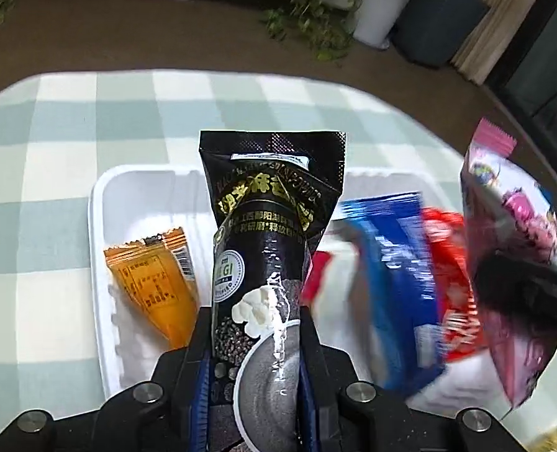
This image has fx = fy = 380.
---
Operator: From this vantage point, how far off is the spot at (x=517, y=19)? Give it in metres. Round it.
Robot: 1.78
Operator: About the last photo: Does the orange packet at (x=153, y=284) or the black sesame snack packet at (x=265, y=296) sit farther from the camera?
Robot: orange packet
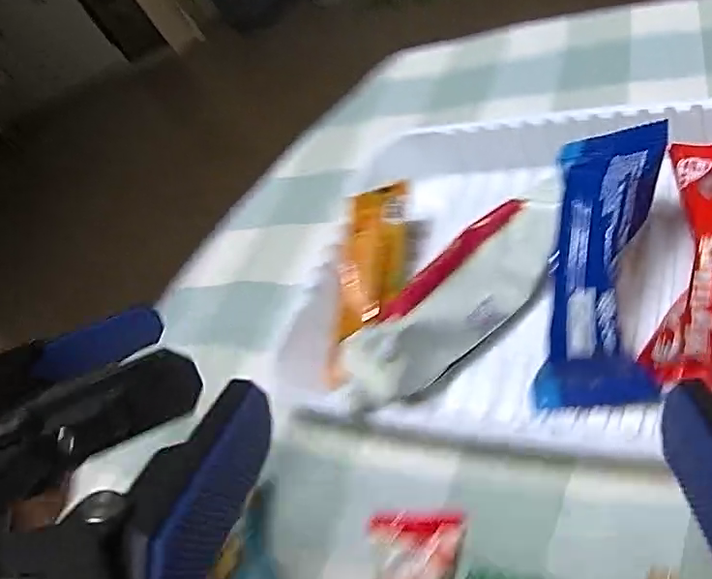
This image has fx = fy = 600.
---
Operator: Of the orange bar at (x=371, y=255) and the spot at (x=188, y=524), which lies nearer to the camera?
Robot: spot at (x=188, y=524)
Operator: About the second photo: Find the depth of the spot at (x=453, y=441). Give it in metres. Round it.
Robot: 0.27
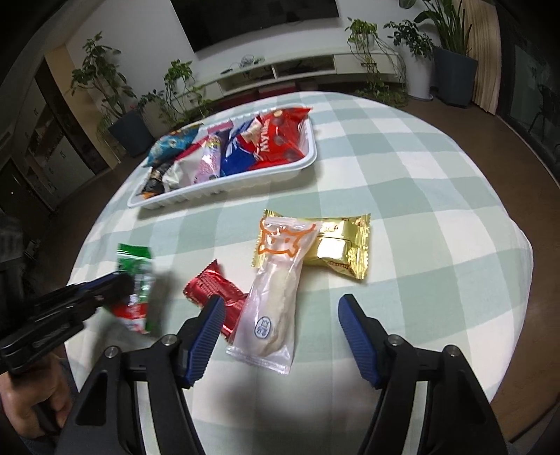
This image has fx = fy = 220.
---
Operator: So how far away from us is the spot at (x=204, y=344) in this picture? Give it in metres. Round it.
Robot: 0.08
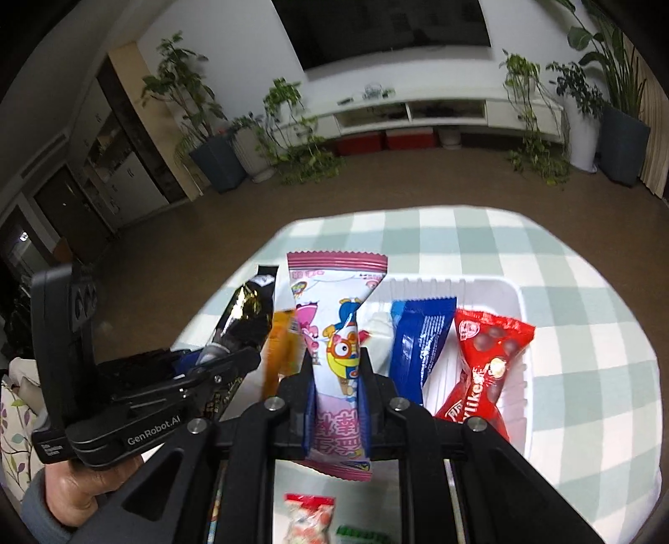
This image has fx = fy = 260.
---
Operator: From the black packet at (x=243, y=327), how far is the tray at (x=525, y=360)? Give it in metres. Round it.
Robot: 0.23
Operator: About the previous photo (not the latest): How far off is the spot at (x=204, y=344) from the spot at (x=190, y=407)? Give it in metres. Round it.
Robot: 0.10
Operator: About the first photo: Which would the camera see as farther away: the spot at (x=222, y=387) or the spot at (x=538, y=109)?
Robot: spot at (x=538, y=109)
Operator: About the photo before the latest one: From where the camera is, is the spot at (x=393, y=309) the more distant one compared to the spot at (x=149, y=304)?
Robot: no
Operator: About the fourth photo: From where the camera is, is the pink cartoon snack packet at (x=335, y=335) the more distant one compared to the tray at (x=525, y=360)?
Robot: no
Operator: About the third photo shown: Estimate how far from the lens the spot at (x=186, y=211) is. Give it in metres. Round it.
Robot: 0.24
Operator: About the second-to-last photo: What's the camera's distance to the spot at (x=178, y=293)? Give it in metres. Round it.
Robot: 0.18
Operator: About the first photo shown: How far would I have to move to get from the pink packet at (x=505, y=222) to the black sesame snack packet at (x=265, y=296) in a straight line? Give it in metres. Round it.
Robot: 0.10
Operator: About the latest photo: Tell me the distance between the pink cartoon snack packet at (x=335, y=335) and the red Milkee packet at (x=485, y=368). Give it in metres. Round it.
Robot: 0.12
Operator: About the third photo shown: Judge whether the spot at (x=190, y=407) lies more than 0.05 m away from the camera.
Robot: yes
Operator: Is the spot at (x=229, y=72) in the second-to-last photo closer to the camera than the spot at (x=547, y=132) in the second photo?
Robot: no
